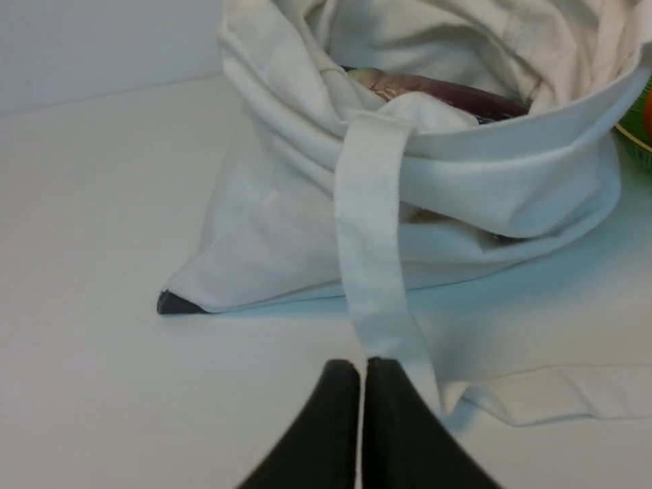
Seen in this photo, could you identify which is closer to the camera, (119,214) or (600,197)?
(600,197)

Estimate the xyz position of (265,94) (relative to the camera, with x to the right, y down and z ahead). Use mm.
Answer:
(-26, -65, 269)

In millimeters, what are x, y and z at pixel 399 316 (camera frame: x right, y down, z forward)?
(28, 27, 229)

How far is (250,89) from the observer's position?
27.3 cm

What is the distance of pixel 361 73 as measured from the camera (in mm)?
341

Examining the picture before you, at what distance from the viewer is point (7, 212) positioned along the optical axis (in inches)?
17.31

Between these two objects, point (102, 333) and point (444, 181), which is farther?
point (102, 333)

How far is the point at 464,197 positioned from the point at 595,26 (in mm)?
120

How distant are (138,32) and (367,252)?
407mm

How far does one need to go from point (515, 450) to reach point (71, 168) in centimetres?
37.7

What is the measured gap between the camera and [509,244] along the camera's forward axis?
0.999 feet

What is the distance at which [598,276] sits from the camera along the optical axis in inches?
12.97

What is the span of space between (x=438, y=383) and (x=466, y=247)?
0.066 meters

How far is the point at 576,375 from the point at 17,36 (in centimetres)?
49.7

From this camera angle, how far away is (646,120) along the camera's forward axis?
38.0 centimetres

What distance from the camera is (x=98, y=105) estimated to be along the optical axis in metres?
0.550

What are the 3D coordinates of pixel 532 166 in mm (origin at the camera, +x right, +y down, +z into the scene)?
(81, -31, 239)

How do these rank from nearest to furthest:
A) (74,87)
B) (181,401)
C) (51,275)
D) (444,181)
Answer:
(444,181), (181,401), (51,275), (74,87)

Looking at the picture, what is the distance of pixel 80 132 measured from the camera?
1.695ft

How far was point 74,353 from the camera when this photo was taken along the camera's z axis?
333 millimetres

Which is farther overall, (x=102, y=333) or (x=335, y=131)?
(x=102, y=333)

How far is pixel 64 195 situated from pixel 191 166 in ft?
0.298

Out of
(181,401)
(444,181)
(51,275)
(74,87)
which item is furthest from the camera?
(74,87)
